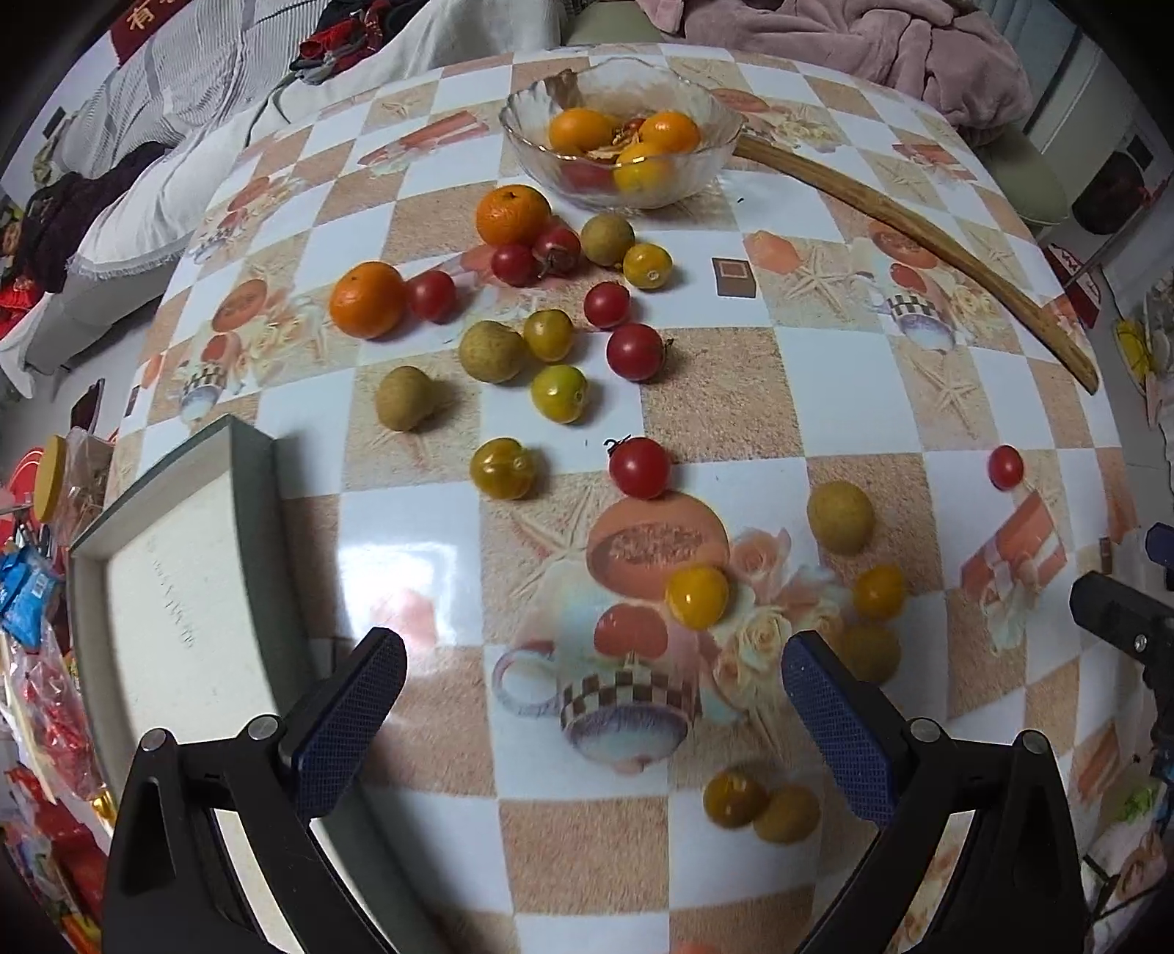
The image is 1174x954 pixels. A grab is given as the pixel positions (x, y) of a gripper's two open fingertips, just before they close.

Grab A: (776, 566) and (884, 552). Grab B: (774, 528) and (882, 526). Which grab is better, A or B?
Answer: B

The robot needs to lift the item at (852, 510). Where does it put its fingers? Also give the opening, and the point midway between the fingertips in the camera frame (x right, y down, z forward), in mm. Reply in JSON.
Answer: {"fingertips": [[749, 535], [900, 511]], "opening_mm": 71, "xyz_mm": [94, 8, 159]}

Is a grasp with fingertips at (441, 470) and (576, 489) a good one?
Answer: Yes

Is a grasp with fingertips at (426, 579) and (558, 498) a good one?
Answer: No

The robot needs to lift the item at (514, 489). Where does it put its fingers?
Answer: [[464, 418], [557, 542]]

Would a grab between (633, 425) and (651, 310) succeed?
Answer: Yes

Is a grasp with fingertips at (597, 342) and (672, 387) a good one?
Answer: Yes

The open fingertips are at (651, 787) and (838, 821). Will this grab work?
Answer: Yes

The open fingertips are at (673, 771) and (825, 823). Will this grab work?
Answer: Yes

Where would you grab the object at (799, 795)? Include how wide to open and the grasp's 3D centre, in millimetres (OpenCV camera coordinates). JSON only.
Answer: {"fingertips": [[731, 848], [781, 750]], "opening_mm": 46, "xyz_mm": [63, 115, 136]}

